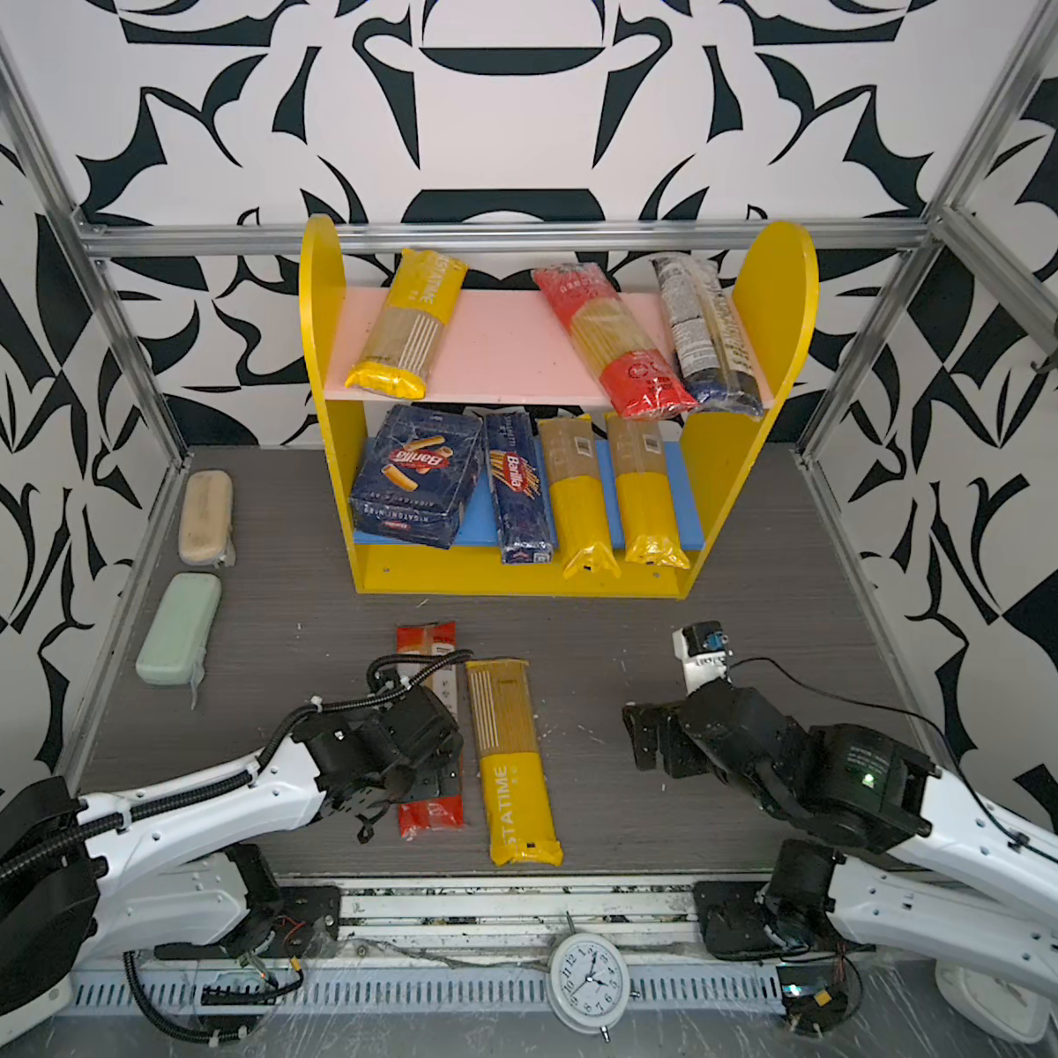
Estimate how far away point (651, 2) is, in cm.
75.8
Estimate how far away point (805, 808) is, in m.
0.509
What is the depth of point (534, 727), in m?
0.881
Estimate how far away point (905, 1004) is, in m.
0.701
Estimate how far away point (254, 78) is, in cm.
80.8
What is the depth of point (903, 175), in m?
0.902
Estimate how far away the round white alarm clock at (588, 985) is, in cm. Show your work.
Real size ≈ 8.4 cm
Edge pixels: (547, 985), (629, 985)
Apparent size = 629 - 547 = 82 px
Focal length ≈ 670 px
Depth = focal length * real size / apparent size = 670 * 8.4 / 82 = 68.6 cm
